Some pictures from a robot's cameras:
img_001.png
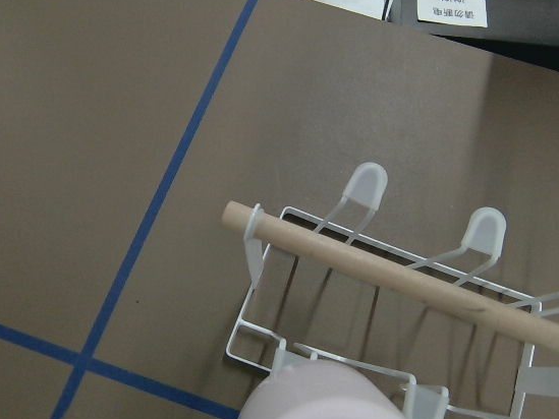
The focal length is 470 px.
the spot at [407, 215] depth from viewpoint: 42 cm.
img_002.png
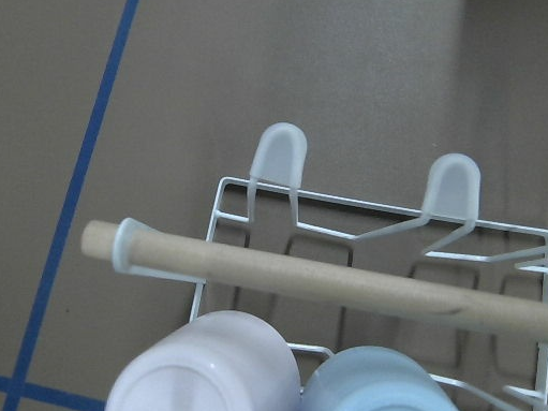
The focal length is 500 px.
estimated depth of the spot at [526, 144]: 35 cm.
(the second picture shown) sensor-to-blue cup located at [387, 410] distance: 17 cm.
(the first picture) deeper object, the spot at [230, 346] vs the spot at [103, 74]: The spot at [103, 74].
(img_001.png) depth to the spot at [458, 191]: 42 cm.
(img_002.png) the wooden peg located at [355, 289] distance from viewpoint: 17 cm.
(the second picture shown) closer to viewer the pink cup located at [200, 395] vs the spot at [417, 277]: The pink cup located at [200, 395].
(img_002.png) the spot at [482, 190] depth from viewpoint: 35 cm.
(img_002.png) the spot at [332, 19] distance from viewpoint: 38 cm.
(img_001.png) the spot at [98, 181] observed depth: 42 cm.
